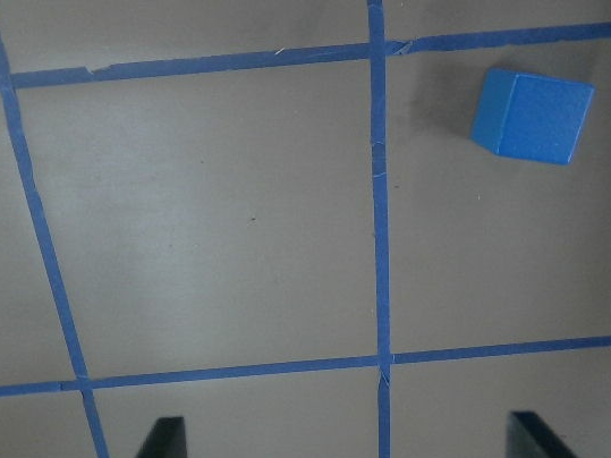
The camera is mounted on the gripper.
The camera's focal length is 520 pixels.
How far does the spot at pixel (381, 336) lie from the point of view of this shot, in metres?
0.419 metres
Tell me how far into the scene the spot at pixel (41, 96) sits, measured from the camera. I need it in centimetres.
34.9 centimetres
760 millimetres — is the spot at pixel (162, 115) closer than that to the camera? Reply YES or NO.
YES
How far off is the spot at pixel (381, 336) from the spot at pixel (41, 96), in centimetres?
30.2 centimetres
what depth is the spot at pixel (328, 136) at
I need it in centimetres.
36.3 centimetres
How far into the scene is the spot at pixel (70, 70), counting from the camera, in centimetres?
34.4 centimetres
